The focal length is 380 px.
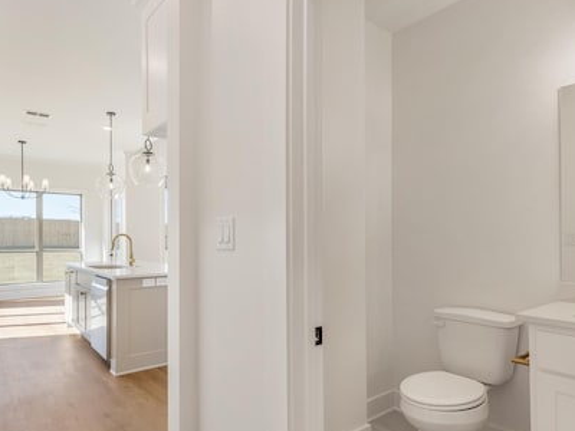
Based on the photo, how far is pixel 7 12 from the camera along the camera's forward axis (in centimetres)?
261

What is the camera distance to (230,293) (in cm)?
134

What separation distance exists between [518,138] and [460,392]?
144 centimetres

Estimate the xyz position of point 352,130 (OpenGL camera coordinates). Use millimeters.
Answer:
(372, 499, -2343)

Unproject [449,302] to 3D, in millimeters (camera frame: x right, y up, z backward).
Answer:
(1024, -572, -2513)

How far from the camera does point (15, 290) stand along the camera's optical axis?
6.81 metres

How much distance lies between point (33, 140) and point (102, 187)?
82.6 inches

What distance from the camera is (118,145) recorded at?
6447mm

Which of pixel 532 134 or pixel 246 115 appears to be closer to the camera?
pixel 246 115

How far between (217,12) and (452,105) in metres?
1.73

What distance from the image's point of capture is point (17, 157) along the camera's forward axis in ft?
22.8

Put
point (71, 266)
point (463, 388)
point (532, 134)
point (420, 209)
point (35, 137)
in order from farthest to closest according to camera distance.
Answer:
point (35, 137) → point (71, 266) → point (420, 209) → point (532, 134) → point (463, 388)

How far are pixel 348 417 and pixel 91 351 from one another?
311cm

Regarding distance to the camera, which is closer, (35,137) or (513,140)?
(513,140)

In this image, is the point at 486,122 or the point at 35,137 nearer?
the point at 486,122

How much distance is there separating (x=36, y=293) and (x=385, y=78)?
7.60m

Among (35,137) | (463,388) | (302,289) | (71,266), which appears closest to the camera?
(302,289)

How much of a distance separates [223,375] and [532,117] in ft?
7.02

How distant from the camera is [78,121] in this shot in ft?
16.6

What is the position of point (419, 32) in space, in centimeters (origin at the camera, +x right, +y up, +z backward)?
(88, 125, -281)

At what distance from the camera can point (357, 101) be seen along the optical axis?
7.82 feet

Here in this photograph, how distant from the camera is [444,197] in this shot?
2603mm

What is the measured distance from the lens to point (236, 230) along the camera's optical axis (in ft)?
4.38
